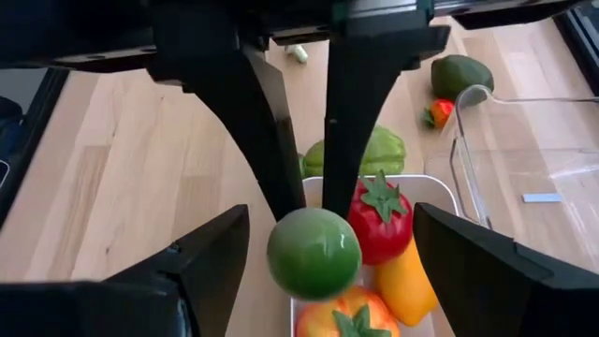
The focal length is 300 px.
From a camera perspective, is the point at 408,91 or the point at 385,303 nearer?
the point at 385,303

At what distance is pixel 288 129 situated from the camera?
0.105 meters

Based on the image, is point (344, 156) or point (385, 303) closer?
point (344, 156)

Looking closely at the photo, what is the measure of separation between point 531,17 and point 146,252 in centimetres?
34.3

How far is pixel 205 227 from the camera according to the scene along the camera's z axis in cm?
8.5

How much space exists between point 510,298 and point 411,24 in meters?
0.064

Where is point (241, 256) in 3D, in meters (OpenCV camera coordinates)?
(-0.018, 0.028, 0.096)

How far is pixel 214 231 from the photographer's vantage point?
0.270 feet

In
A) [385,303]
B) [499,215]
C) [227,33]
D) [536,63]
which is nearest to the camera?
[227,33]

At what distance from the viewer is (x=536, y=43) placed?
0.437m

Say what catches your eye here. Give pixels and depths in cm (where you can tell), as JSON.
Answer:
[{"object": "ribbed green vegetable", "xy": [384, 153], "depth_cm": 29.7}, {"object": "avocado", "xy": [464, 76], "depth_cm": 35.5}, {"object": "whitish tub", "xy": [314, 180], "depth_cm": 26.0}, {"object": "red tomato", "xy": [380, 227], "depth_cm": 21.6}, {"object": "clear tub", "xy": [524, 160]}]

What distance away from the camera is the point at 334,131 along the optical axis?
0.091 m

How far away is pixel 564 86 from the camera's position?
1.315 ft

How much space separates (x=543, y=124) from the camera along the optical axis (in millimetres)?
374

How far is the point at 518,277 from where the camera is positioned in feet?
0.198

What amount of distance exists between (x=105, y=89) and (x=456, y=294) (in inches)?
18.36

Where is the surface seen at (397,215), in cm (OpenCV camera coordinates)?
(7.2, 3.4, 22.2)

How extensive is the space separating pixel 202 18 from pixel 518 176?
387mm
